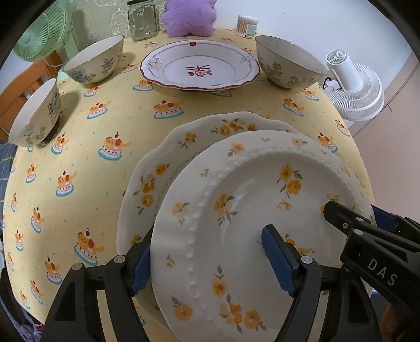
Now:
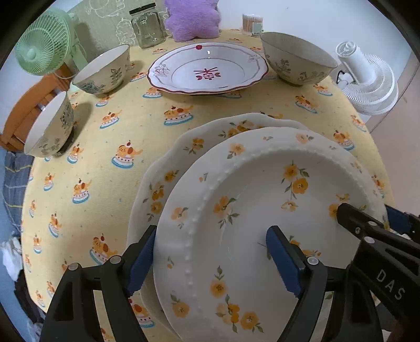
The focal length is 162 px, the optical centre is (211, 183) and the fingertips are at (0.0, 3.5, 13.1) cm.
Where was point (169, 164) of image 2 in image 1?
[160, 157]
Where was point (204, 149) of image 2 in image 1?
[196, 144]
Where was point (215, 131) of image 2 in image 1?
[208, 127]
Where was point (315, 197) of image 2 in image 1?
[308, 197]
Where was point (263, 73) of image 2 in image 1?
[255, 74]
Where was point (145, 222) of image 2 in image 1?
[136, 215]
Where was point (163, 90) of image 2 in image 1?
[155, 83]
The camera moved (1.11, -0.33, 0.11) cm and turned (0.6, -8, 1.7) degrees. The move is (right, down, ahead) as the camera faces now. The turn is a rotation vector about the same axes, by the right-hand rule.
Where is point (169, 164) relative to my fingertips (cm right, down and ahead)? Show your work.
Same point in image 1: (160, 157)
Lens distortion: small
Corrected for the turn = (160, 157) rotated by (-0.6, 8, -1.7) degrees = (183, 161)
Disparity in x = 183 − 169 = 14 px
Pixels from centre = 183 − 211 = -28 px
Depth = (focal length × move right − pixels from centre × move ahead) ÷ disparity = (162 × 1.11 − (-28) × 0.11) ÷ 14 = (179.82 − (-3.08)) ÷ 14 = 182.9 ÷ 14 = 13.1 cm
Right of the camera ≈ -3.6 cm
Down from the camera ≈ -1.6 cm
Offset = (right, down, depth) − fingertips = (-3.6, -1.6, 13.1) − (0.0, 3.5, 13.1) = (-3.6, -5.1, 0.0) cm
Would the fingertips close on that exact spot? no
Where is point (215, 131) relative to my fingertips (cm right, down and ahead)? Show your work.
Same point in image 1: (208, 127)
Lens distortion: too large to triangulate
Depth by eye ≈ 13.9 cm
Right of the camera = (x − centre x) × depth ÷ focal length = (215 − 211) × 13.9 ÷ 162 = 0.3 cm
Down from the camera = (y − centre y) × depth ÷ focal length = (131 − 183) × 13.9 ÷ 162 = -4.5 cm
Offset = (right, down, depth) − fingertips = (0.3, -4.5, 13.9) − (0.0, 3.5, 13.1) = (0.3, -8.0, 0.8) cm
Would the fingertips close on that exact spot? no
